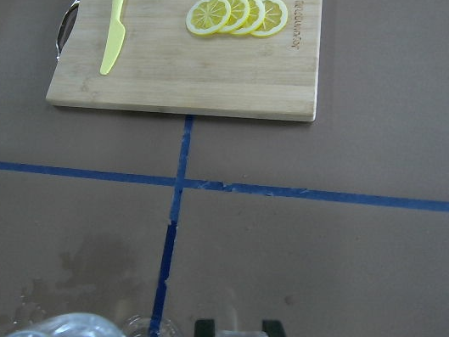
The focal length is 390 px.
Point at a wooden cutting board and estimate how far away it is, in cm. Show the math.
Pixel: (169, 70)
Edge pixels: (75, 22), (319, 36)
Size in the image = √((319 - 75)² + (36 - 22)²) = 244 px
Actual size ≈ 32.3 cm
Depth = focal length × actual size / size in the image = 390 × 32.3 / 244 = 51.6 cm
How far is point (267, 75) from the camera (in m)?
0.45
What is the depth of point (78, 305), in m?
0.41
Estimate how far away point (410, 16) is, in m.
0.46
